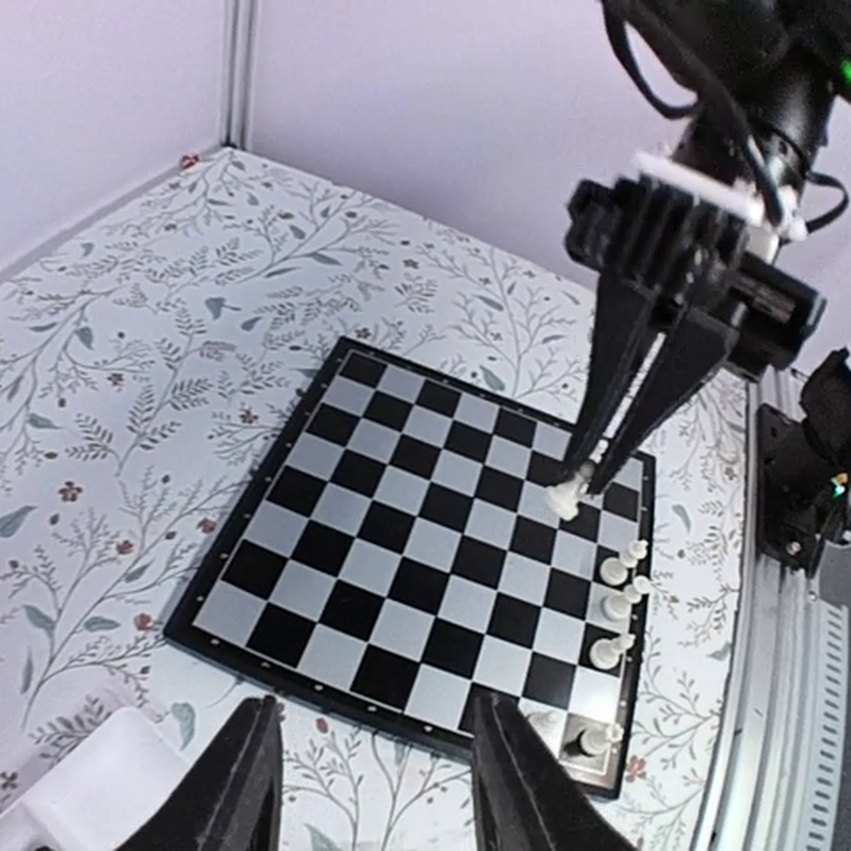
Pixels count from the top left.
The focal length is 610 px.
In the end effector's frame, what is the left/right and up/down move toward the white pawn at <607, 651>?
right 5.6 inches and down 7.5 inches
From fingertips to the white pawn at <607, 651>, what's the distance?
11.8 inches
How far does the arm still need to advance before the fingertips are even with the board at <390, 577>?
8.7 inches
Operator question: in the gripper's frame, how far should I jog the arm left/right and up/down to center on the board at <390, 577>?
right 0.3 inches and down 6.2 inches
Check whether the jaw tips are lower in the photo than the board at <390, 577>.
yes
